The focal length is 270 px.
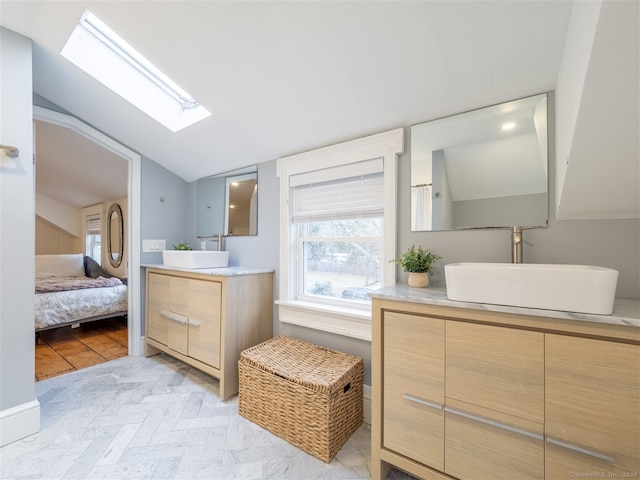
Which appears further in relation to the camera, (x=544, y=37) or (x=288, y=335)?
(x=288, y=335)

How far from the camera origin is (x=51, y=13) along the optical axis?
4.82 ft

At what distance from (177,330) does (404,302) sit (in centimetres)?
194

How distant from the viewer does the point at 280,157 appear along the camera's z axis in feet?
7.22

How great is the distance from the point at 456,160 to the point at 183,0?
154cm

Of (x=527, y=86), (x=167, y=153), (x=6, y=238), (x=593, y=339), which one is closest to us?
(x=593, y=339)

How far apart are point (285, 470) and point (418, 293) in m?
1.08

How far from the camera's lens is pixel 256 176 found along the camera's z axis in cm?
238

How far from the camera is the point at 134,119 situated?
7.21 feet

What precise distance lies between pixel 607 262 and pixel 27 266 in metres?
2.93

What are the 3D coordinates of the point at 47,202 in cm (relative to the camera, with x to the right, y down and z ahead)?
(-499, -69, 499)

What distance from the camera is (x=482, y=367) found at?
1.02m

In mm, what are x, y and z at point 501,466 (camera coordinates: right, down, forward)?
(663, 828, 997)

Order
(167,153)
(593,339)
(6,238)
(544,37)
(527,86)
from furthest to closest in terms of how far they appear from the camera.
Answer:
(167,153), (6,238), (527,86), (544,37), (593,339)

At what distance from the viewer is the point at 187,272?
2.17 metres

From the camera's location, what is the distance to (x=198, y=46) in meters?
1.44

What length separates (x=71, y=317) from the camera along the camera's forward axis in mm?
3193

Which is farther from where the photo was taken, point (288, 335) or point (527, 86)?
point (288, 335)

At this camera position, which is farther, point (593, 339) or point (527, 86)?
point (527, 86)

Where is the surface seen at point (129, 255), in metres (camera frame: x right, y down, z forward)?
(-1.84, 0.15, 2.63)

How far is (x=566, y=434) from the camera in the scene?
2.95 ft

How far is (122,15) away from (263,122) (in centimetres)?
86

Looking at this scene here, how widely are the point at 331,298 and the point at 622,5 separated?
5.88ft
